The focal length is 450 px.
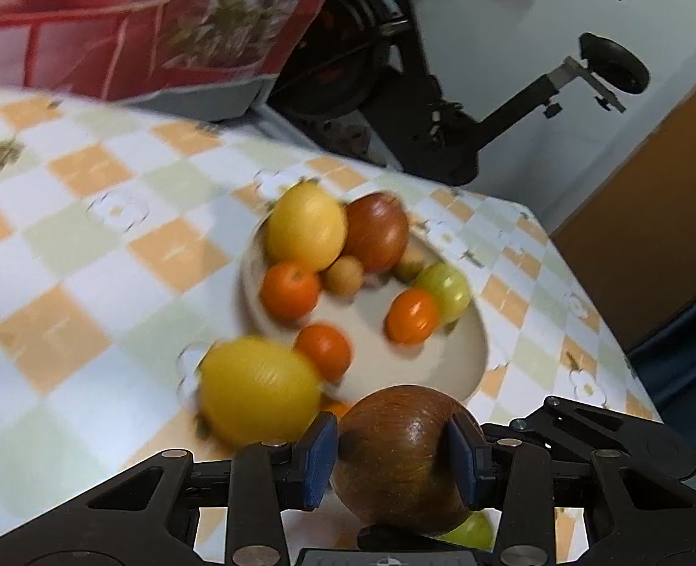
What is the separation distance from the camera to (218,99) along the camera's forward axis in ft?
3.725

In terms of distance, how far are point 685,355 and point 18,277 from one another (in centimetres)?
109.2

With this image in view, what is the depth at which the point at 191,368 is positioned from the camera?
247 millimetres

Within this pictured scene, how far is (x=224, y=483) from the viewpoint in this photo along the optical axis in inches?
3.67

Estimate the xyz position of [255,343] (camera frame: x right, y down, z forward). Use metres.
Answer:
(-0.046, 0.029, 0.219)

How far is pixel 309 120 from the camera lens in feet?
4.544

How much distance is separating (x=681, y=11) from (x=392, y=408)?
1506mm

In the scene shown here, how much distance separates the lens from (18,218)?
0.813ft

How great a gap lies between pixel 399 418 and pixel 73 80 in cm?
87.8

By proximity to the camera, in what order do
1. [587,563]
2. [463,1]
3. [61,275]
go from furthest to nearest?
[463,1]
[61,275]
[587,563]

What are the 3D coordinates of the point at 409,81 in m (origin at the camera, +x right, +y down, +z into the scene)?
(0.163, -0.571, 1.190)

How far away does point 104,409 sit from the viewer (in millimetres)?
206

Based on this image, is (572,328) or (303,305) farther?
(572,328)

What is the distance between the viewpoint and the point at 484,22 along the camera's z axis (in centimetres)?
124.3

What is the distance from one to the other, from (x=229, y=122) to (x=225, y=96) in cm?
16.2

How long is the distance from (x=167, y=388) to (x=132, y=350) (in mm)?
31

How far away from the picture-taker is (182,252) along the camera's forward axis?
300 mm

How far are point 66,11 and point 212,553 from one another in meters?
0.810

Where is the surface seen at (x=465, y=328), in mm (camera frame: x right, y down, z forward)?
(96, 37, 363)

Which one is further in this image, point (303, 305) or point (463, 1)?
point (463, 1)

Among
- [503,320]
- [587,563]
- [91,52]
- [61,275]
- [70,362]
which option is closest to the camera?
[587,563]

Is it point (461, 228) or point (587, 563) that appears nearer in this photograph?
point (587, 563)

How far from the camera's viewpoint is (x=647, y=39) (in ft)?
3.307
